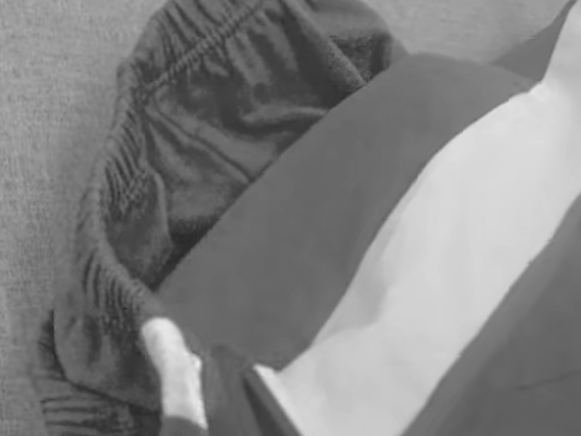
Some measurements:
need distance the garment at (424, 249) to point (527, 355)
about 43 millimeters
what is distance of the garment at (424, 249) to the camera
about 182 millimeters
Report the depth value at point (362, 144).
about 202 millimeters
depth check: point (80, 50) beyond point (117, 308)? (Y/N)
Y
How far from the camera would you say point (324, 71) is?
about 217 millimeters
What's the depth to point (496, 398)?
about 196 millimeters
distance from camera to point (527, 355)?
about 198 millimeters
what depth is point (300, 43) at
about 214 millimeters
